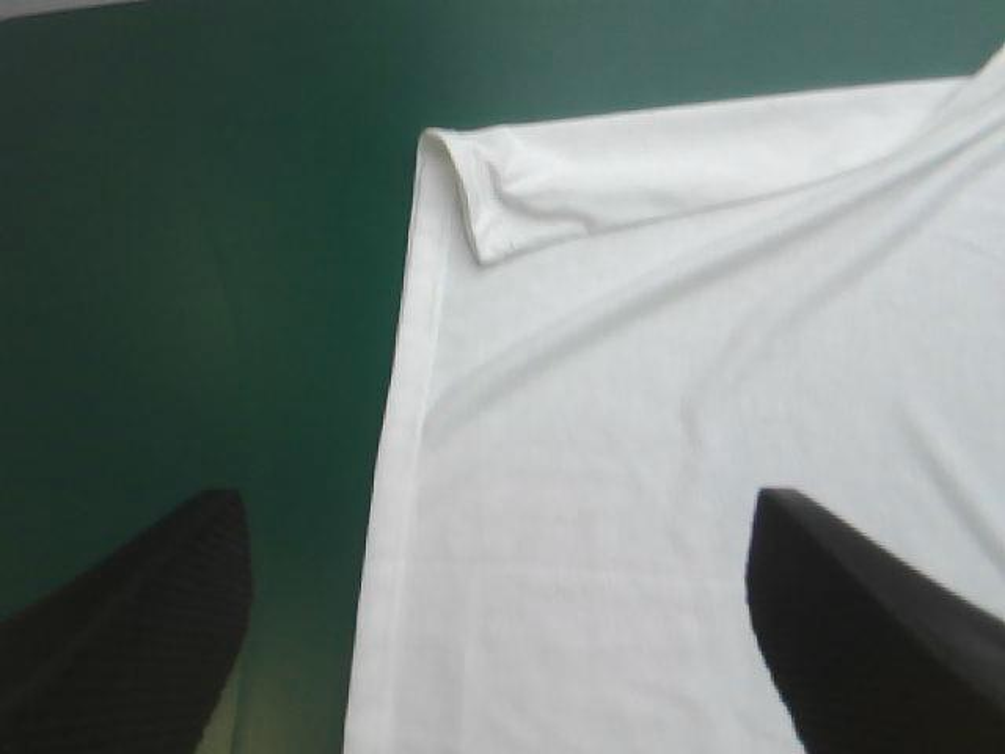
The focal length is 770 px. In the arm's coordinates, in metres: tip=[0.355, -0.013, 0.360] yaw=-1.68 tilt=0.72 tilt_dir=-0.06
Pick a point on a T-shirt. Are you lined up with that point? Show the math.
T-shirt: pixel (676, 310)
Going straight down, the gripper lands at: (532, 599)
Error right in the picture ≈ 0.084 m
Error up in the picture ≈ 0.145 m
Picture right, in the arm's axes = (cos(yaw), sin(yaw)) = (cos(-1.68), sin(-1.68)) = (-0.109, -0.994)
Picture up, in the arm's axes = (-sin(yaw), cos(yaw)) = (0.994, -0.109)
Move = error right × picture right + error up × picture up = 0.084 × (-0.109, -0.994) + 0.145 × (0.994, -0.109) = (0.135, -0.099) m
New position = tip + move = (0.355, -0.013) + (0.135, -0.099) = (0.490, -0.112) m
Distance to move = √(0.135² + (-0.099)²) = 0.167 m
Lined up (within 0.02 m)? 0.167 ≥ 0.02, so no
